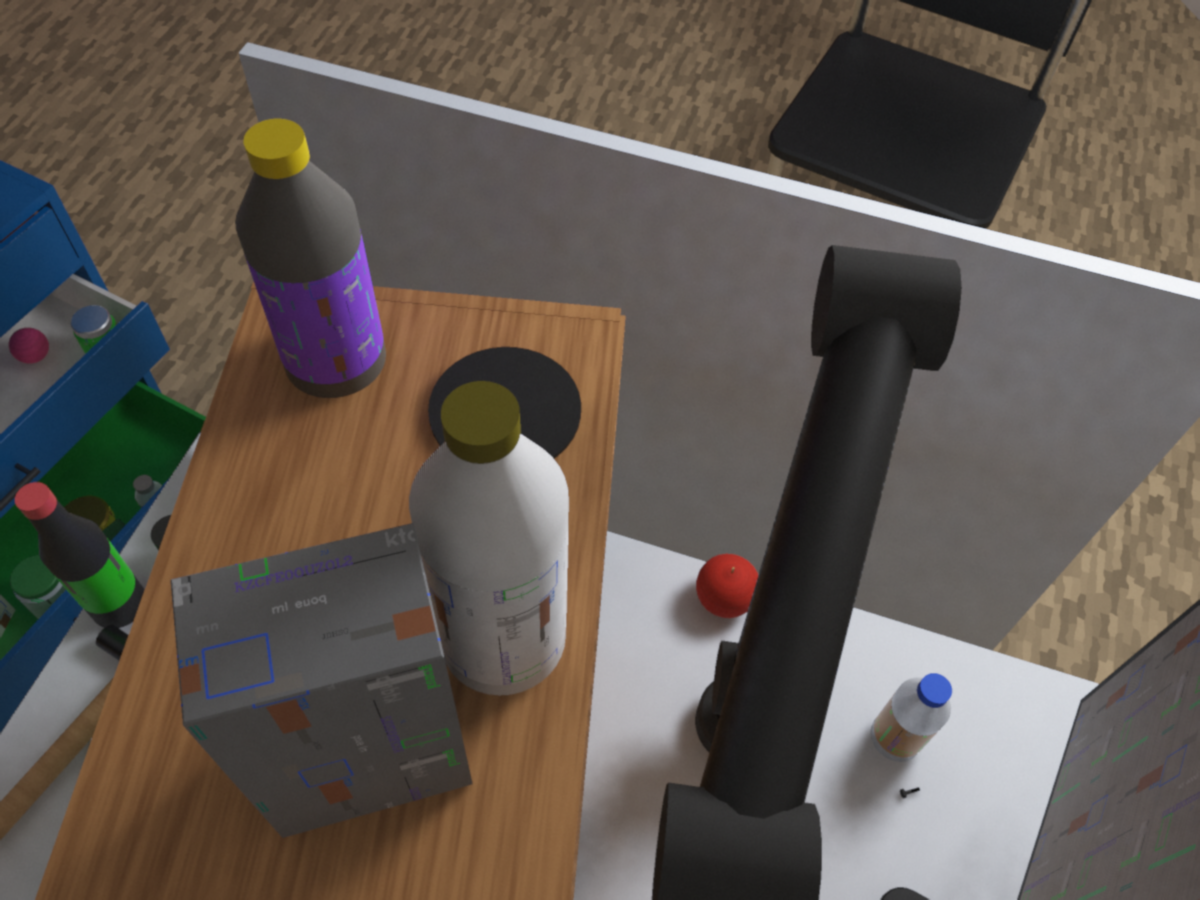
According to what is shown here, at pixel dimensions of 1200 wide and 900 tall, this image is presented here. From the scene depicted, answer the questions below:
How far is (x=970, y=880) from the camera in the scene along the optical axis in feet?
3.411

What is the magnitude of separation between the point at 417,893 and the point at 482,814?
47mm

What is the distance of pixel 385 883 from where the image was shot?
50.9 centimetres

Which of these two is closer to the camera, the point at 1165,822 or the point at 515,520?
the point at 515,520

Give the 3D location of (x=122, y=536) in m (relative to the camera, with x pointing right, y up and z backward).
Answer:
(-0.766, -0.139, -1.701)

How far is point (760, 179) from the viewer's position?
42.59 inches

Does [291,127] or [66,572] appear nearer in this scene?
[291,127]

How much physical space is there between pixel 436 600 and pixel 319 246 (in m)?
0.204

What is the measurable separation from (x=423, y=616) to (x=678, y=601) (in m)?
0.811

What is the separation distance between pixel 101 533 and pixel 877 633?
825 mm

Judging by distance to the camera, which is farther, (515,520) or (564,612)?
(564,612)

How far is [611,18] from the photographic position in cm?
292.4

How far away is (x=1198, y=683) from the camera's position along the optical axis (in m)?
0.736

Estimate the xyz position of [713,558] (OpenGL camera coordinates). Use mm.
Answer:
(125, -119, -1164)

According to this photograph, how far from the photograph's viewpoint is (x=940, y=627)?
166.6cm

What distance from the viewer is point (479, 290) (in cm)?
136.0

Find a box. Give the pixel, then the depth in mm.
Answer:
[320, 680], 389 mm

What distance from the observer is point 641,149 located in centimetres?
110.0
